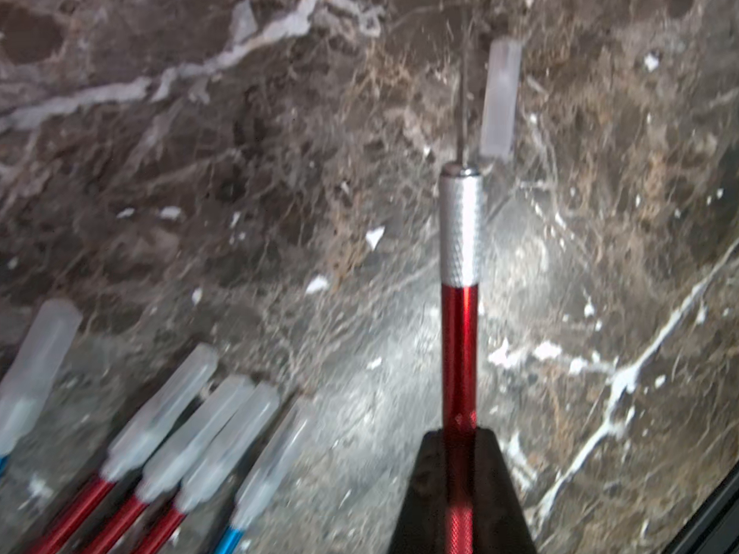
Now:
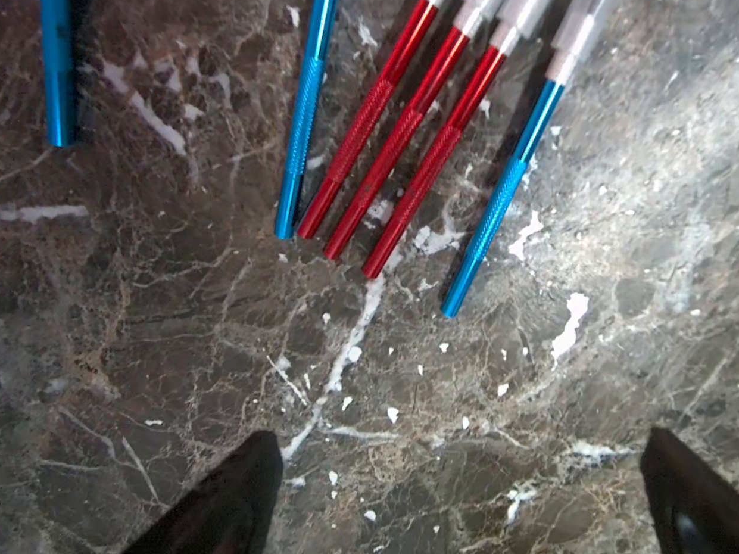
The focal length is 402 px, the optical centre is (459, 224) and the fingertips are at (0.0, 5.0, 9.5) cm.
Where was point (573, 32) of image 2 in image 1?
[251, 495]
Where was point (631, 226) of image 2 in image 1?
out of view
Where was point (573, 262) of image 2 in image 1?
out of view
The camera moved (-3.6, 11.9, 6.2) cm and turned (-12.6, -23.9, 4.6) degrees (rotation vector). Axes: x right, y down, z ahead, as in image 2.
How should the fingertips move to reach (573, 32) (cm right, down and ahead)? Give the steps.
Match in image 1: (251, 495)
Lens distortion: small, but non-square pixels can throw off triangulation
Estimated depth ≈ 12.7 cm
Right of the camera ≈ 3.6 cm
Down from the camera ≈ -5.7 cm
From the fingertips = (right, down, depth) − fingertips = (3.6, -5.7, 12.7) − (0.0, 5.0, 9.5) = (3.6, -10.7, 3.2) cm
Between the fingers? no
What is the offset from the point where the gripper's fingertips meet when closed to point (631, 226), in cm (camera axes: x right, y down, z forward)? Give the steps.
Match in image 1: out of view, so can't triangulate
Estimated depth ≈ 15.6 cm
Right of the camera = (x − centre x) × depth / focal length = (631 − 459) × 15.6 / 402 = 6.7 cm
Down from the camera = (y − centre y) × depth / focal length = (226 − 224) × 15.6 / 402 = 0.1 cm
From the fingertips = (right, down, depth) − fingertips = (6.7, 0.1, 15.6) − (0.0, 5.0, 9.5) = (6.7, -4.9, 6.1) cm
Between the fingers? no
